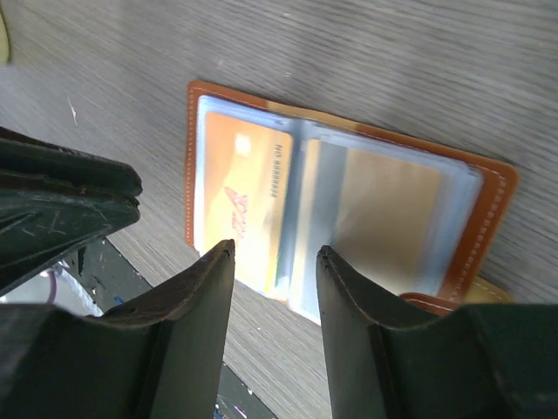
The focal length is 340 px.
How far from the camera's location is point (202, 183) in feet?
0.625

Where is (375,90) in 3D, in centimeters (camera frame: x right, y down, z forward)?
(3.6, -4.5, 12.8)

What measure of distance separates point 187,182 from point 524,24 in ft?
0.575

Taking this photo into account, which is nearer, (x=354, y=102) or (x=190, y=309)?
(x=190, y=309)

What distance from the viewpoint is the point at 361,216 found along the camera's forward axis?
0.447 ft

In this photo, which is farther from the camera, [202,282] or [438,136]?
[438,136]

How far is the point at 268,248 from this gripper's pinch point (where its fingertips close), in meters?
0.021

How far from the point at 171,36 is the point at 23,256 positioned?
133 mm

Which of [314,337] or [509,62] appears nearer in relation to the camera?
[509,62]

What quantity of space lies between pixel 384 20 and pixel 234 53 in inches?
2.92

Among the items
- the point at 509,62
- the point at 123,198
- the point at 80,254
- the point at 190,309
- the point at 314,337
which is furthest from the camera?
the point at 80,254

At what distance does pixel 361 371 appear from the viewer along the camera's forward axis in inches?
2.64

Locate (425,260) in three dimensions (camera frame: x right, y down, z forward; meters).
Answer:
(0.054, 0.019, 0.126)

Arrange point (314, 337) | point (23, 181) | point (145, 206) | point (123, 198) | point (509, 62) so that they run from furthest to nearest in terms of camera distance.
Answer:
point (145, 206) → point (314, 337) → point (123, 198) → point (23, 181) → point (509, 62)

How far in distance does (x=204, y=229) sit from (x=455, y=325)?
0.175 meters

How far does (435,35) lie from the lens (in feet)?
0.364

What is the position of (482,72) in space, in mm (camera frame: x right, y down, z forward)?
(63, -43, 106)

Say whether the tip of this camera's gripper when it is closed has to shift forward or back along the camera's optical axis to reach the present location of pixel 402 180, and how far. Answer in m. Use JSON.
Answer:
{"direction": "back", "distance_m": 0.027}

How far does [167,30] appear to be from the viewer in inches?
7.42

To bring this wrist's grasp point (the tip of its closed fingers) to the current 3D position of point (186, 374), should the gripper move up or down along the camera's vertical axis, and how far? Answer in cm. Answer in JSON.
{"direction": "down", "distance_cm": 1.8}

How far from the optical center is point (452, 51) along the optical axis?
10.9 cm

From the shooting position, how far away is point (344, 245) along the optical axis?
0.146m

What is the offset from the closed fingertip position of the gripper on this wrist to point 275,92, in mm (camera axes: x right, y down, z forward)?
(0, -72, 7)

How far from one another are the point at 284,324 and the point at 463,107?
143 mm

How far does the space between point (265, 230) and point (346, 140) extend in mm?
61

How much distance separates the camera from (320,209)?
14.7 cm

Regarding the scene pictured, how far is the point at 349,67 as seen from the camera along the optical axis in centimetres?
13.2
